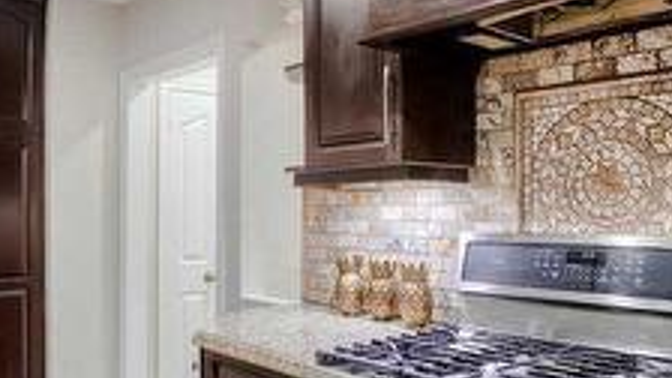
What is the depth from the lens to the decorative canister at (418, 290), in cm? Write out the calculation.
Edges: (413, 262), (416, 327)
Real size across the view ~ 20.6 cm
Size in the image = sqrt((416 - 413)**2 + (327 - 262)**2) = 65 px
Focal length ~ 720 px
Distance from the camera = focal length * real size / size in the image = 720 * 20.6 / 65 = 228.2 cm
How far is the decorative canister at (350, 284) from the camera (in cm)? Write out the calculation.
Edges: (351, 253), (347, 315)
Real size across the view ~ 21.3 cm
Size in the image = sqrt((351 - 347)**2 + (315 - 253)**2) = 62 px
Distance from the camera = focal length * real size / size in the image = 720 * 21.3 / 62 = 247.4 cm
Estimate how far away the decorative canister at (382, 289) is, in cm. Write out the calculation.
Edges: (381, 258), (380, 320)
Real size across the view ~ 20.3 cm
Size in the image = sqrt((381 - 380)**2 + (320 - 258)**2) = 62 px
Distance from the camera = focal length * real size / size in the image = 720 * 20.3 / 62 = 235.7 cm
